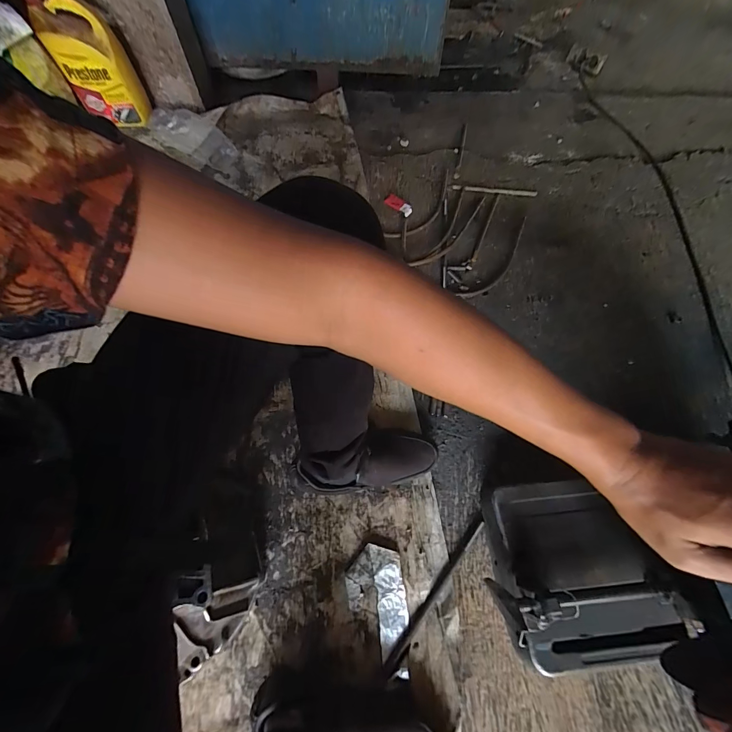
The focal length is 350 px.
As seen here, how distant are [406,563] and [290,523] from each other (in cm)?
21.3

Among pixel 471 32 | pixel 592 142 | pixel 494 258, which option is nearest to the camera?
pixel 494 258

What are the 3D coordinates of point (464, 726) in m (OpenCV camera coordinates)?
(0.141, 0.520, 0.503)

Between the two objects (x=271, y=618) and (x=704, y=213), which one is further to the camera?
(x=704, y=213)

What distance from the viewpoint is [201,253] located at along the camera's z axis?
16.7 cm

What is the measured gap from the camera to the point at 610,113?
1.09m

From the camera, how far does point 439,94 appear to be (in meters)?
1.09

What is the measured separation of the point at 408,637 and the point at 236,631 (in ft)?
0.89

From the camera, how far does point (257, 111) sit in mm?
1110

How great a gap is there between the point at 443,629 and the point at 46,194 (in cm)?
67.4

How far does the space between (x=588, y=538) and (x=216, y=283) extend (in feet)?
2.12

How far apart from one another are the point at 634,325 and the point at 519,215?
1.246ft

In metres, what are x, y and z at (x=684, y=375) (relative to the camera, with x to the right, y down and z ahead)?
(0.678, 0.020, 0.742)

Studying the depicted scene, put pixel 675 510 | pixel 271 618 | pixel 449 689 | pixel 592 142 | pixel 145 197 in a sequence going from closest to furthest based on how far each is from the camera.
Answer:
pixel 145 197 < pixel 675 510 < pixel 449 689 < pixel 271 618 < pixel 592 142

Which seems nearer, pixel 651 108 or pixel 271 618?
pixel 271 618

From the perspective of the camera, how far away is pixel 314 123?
1102mm

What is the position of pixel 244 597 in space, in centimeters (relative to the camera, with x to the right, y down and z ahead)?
(-19.0, 36.1, 54.4)

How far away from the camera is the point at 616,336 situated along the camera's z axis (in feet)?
2.53

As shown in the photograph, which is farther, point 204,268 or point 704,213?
point 704,213

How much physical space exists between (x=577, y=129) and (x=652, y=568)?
3.834ft

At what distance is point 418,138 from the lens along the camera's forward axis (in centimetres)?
103.3

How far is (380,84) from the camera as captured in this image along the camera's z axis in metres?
1.09

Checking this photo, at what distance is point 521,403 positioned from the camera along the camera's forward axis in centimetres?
23.8
